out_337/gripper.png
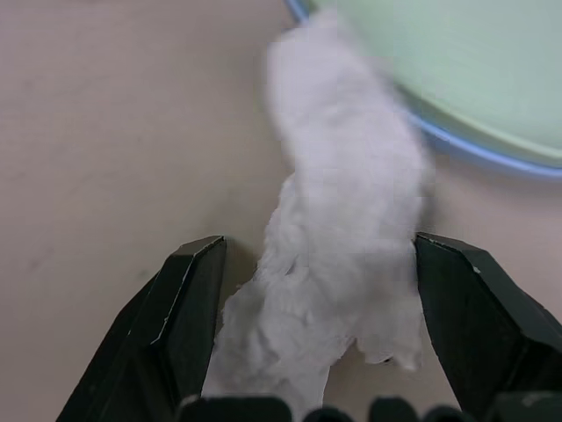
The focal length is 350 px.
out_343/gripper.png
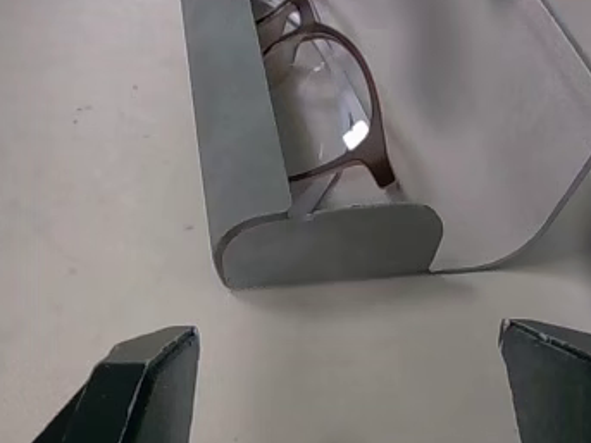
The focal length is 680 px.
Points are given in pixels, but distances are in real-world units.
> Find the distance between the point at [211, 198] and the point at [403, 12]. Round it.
12 centimetres
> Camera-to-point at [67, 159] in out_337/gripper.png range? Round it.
11 centimetres
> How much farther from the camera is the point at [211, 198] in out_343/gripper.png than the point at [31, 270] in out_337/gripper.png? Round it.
7 centimetres
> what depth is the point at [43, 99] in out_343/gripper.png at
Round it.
21 centimetres
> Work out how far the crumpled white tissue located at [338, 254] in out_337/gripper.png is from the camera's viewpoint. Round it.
8 centimetres
